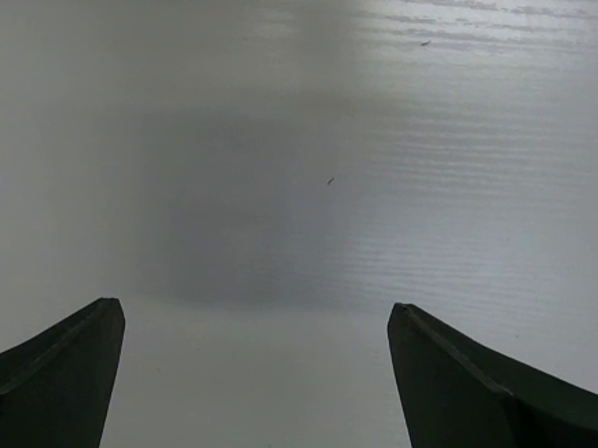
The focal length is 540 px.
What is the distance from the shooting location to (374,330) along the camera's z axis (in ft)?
0.858

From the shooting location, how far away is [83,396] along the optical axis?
0.113 meters

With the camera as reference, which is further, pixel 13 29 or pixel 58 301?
pixel 58 301

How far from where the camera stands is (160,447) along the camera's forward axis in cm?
29.5

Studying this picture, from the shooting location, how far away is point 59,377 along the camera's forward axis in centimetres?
10.0

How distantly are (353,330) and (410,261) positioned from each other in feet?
0.144

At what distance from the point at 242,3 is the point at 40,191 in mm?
127

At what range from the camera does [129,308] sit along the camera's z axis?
26.6 cm

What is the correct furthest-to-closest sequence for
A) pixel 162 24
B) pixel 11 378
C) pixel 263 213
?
pixel 263 213
pixel 162 24
pixel 11 378

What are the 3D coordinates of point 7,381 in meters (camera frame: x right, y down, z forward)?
(-0.048, 0.026, 0.085)

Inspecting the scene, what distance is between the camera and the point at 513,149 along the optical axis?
229 millimetres

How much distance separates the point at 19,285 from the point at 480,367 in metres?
0.242

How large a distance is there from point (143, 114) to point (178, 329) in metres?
0.107

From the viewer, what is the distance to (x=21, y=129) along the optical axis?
237 mm

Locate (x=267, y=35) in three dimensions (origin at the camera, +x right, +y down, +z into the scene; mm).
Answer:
(-13, -76, 218)

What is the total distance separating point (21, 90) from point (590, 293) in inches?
10.57

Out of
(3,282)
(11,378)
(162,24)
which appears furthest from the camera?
(3,282)

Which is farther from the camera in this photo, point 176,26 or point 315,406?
point 315,406

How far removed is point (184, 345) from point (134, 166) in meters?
0.094

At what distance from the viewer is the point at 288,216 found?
0.244m

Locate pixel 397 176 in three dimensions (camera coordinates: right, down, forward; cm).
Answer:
(4.2, -2.0, 23.5)

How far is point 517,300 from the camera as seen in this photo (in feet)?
0.825

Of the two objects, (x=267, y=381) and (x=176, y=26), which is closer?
(x=176, y=26)
